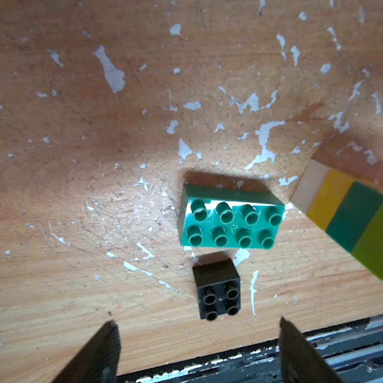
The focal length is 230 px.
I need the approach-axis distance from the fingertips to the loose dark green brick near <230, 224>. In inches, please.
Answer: approximately 2.4in
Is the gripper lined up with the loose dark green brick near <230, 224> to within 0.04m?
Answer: yes
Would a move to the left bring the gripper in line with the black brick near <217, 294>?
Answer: no
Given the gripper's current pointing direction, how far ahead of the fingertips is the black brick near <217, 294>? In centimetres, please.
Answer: approximately 6.0cm
